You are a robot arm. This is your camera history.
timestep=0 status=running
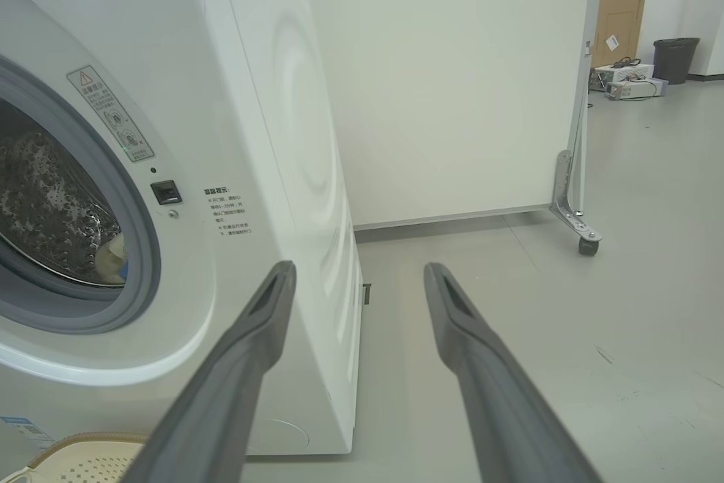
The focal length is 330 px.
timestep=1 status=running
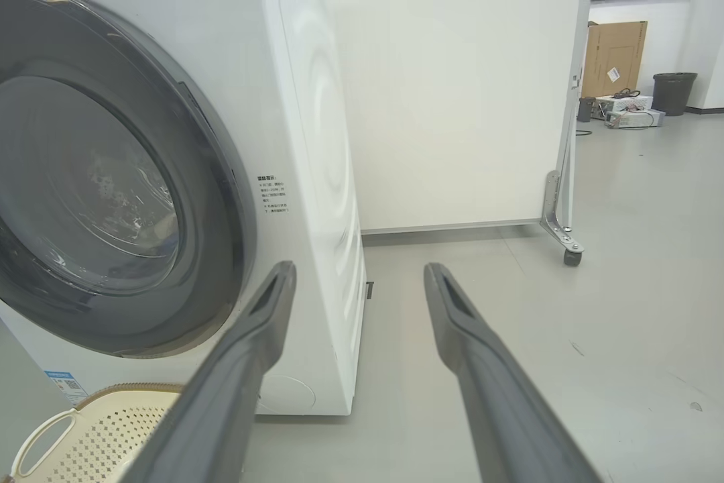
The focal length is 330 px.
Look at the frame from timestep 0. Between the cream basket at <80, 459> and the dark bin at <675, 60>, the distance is 145.8 inches.
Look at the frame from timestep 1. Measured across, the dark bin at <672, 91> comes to 9.9 inches.
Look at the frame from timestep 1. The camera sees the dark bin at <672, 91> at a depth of 92.5 inches.
